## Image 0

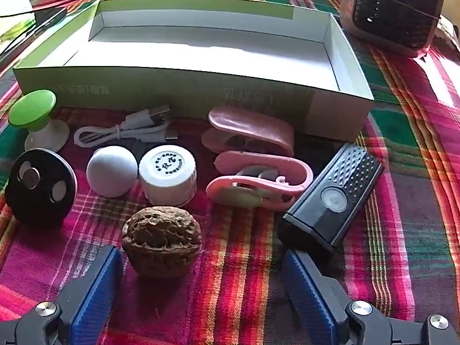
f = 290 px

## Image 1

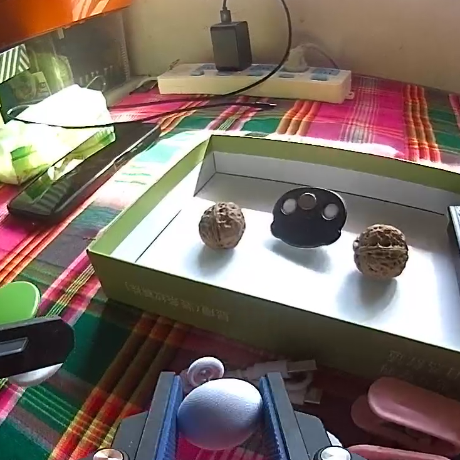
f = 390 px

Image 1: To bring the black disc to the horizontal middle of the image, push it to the left.
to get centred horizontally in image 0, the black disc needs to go right.
